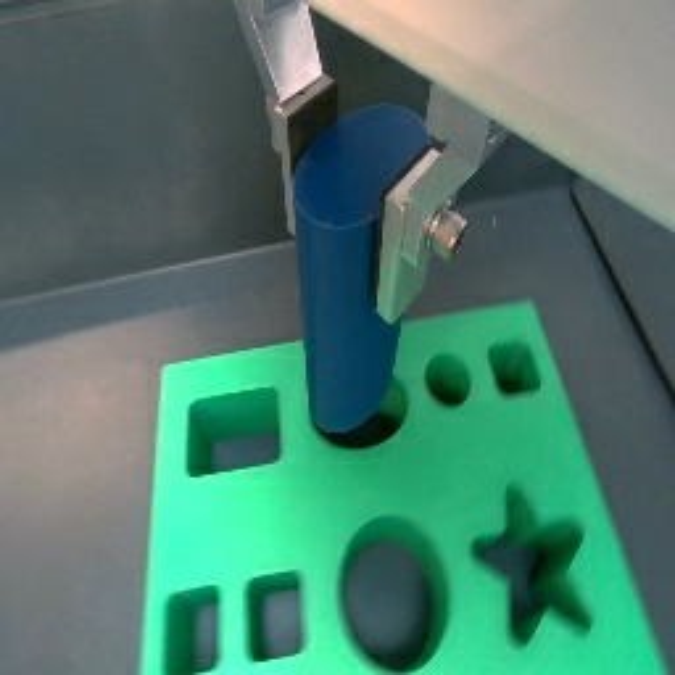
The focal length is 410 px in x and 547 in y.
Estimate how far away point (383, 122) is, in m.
0.135
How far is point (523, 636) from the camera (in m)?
0.190
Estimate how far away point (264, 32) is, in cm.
11.4
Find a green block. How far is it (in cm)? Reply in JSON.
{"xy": [483, 454], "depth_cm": 21.8}
